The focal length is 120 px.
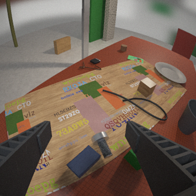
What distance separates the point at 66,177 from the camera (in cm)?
19.6

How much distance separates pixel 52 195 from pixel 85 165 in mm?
100

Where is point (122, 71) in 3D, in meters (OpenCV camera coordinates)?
(0.106, -0.114, 0.488)

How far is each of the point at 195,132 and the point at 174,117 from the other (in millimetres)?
101

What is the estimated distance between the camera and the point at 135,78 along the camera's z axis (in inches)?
18.03

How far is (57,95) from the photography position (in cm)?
36.0

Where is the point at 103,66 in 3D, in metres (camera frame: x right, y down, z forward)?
(0.024, -0.141, 0.510)

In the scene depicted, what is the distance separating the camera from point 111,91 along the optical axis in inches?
14.91

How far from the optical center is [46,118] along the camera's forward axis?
29.5cm

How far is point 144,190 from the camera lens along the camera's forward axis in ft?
0.603

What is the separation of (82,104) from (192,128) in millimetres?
330

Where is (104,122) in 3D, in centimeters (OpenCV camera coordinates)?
(1.7, 6.4, 30.2)

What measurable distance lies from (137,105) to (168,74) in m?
0.317

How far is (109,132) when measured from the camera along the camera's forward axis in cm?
28.3

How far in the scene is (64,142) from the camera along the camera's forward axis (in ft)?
0.832

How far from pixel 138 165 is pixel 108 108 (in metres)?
0.178

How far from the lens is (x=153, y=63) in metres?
0.587

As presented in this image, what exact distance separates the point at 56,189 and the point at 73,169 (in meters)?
0.064
